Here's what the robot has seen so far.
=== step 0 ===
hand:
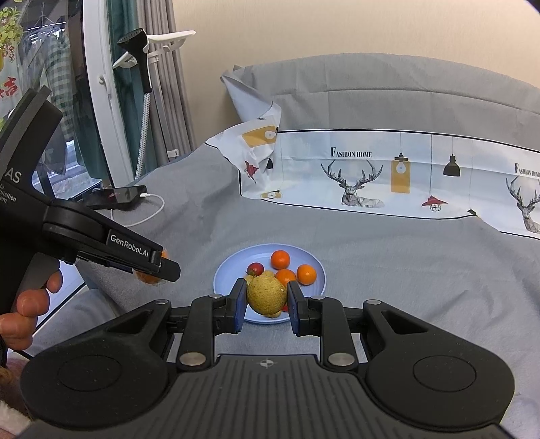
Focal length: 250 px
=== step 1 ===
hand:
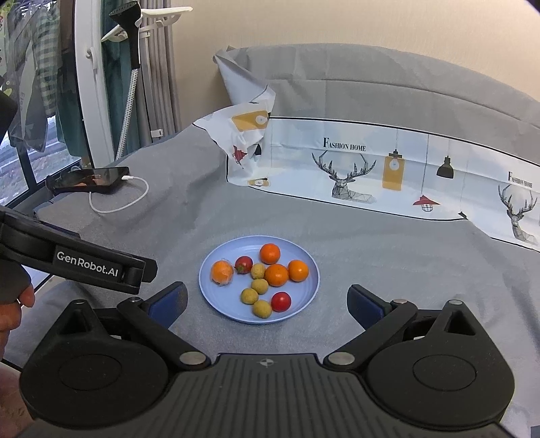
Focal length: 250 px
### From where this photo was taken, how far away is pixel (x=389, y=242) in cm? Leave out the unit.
50

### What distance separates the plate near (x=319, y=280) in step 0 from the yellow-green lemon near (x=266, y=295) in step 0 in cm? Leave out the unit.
32

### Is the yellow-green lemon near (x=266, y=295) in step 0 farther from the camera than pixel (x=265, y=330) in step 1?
No

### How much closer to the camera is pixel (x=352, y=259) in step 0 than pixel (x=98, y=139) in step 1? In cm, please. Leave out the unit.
45

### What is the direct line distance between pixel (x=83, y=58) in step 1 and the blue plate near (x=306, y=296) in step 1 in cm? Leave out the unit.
127

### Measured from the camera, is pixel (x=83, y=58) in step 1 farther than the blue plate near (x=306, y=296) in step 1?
Yes

